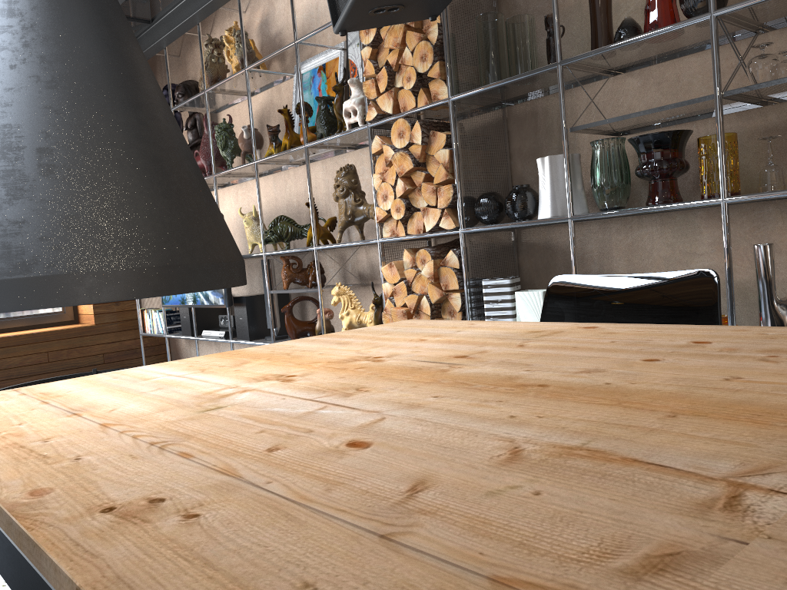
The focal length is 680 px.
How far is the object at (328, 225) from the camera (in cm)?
402.7
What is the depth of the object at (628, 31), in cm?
242.3
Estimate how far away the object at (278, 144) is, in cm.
423.8
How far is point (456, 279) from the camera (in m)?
3.074
